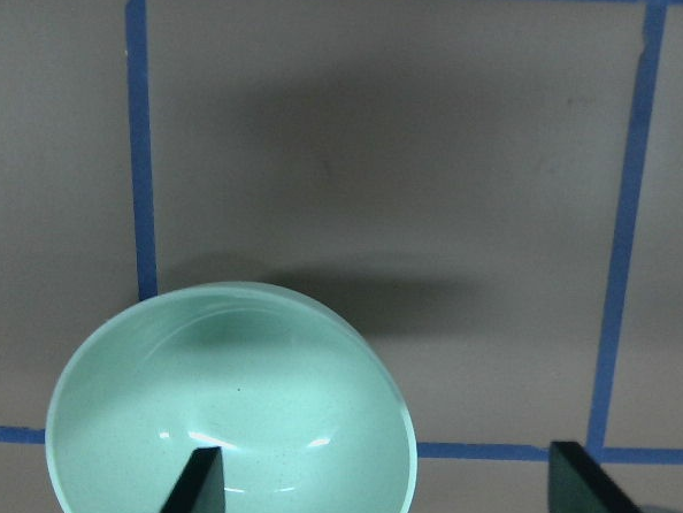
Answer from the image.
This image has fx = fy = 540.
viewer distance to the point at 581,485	116 millimeters
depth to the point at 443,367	286 millimeters
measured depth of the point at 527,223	265 millimeters
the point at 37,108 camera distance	253 millimeters
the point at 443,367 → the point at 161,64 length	204 millimeters
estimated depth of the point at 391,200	264 millimeters
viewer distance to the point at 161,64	249 millimeters
